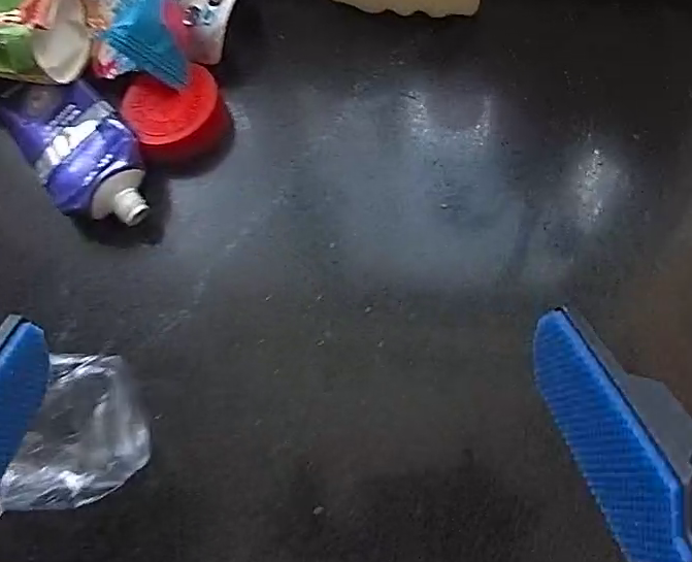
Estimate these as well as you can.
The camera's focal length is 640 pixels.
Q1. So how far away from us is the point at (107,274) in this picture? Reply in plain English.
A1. The point at (107,274) lies at roughly 27.1 cm from the camera.

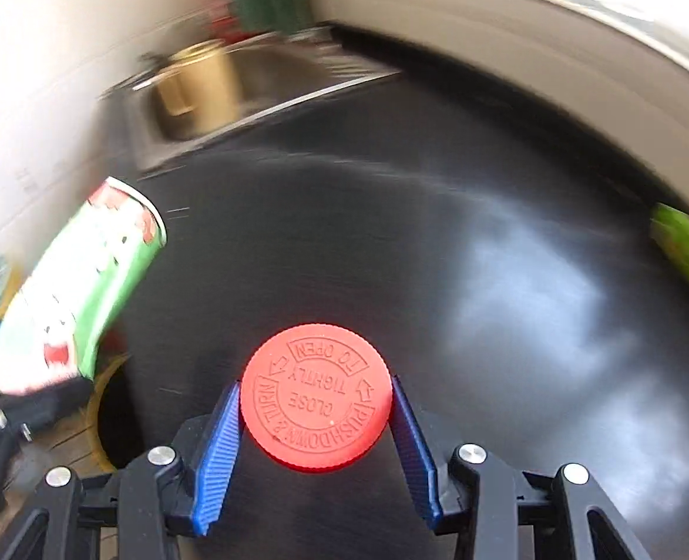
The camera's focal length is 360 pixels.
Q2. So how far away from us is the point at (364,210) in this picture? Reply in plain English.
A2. The point at (364,210) lies at roughly 30.9 cm from the camera.

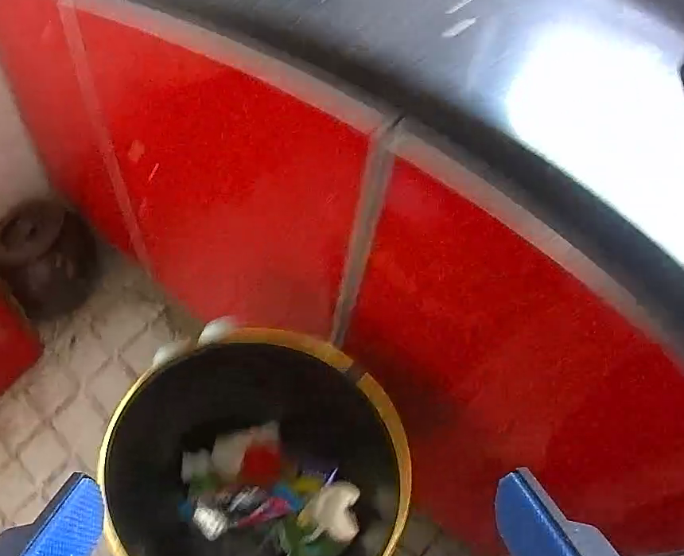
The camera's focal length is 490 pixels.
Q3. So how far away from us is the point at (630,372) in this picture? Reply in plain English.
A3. The point at (630,372) lies at roughly 24.5 cm from the camera.

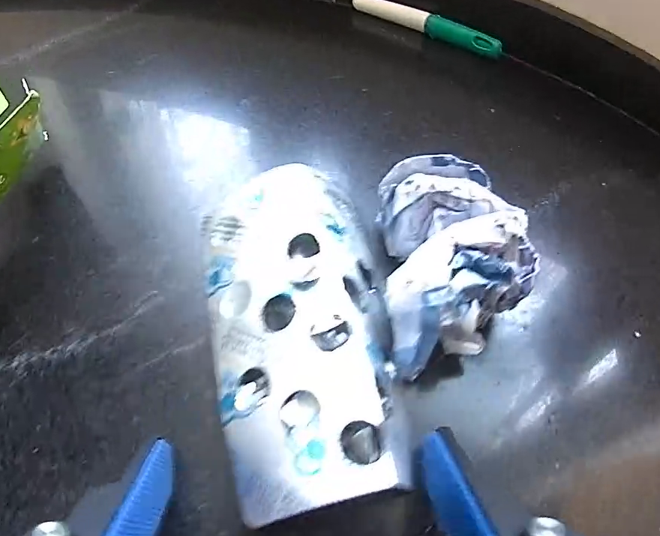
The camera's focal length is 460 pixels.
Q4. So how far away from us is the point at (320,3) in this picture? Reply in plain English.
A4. The point at (320,3) lies at roughly 27.6 cm from the camera.

